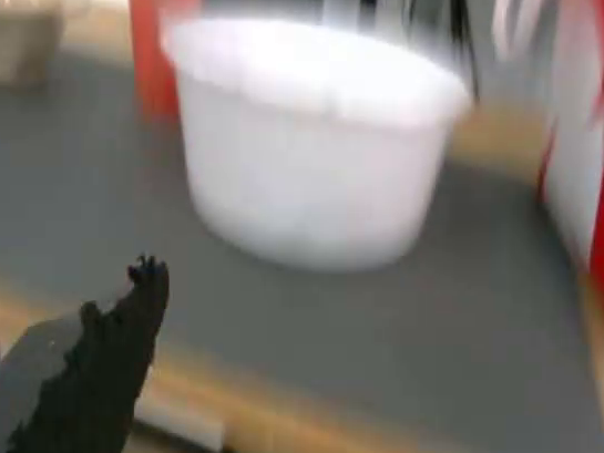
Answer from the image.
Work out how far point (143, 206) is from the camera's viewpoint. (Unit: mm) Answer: 415 millimetres
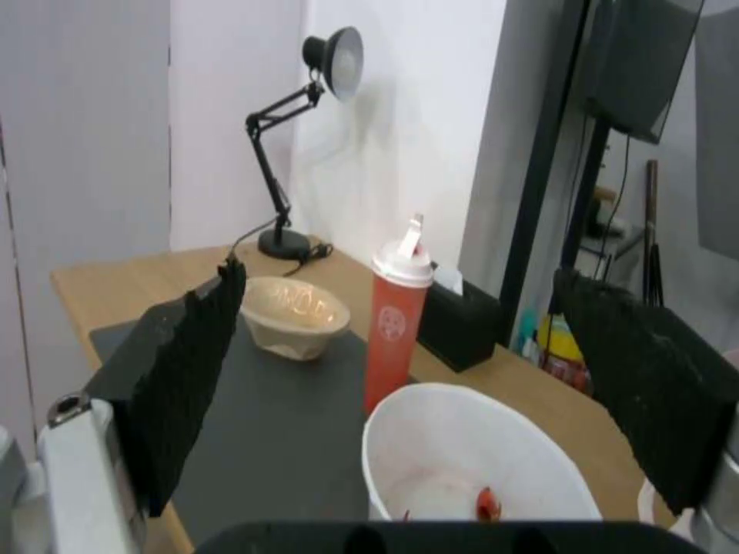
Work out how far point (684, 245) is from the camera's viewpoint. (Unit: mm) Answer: 2323 millimetres
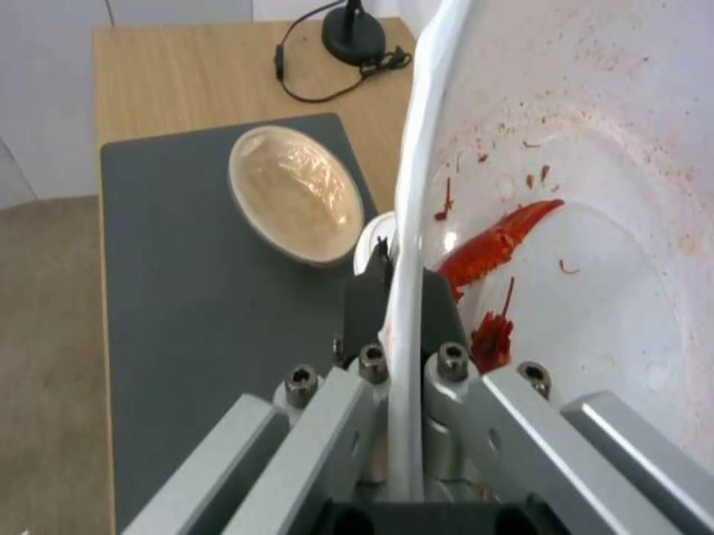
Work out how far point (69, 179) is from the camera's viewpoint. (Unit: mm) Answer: 1311 millimetres
